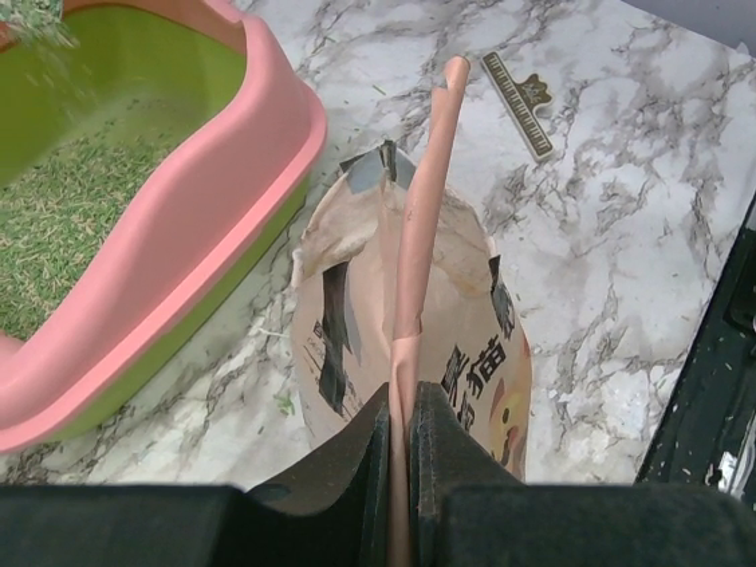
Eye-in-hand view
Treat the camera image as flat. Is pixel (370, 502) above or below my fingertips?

In the camera image, pixel (370, 502) is below the fingertips.

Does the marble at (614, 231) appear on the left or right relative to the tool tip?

right

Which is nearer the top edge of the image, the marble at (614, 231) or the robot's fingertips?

The marble at (614, 231) is closer to the top edge than the robot's fingertips.

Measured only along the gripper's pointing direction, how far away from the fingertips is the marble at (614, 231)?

Around 298 mm to go.

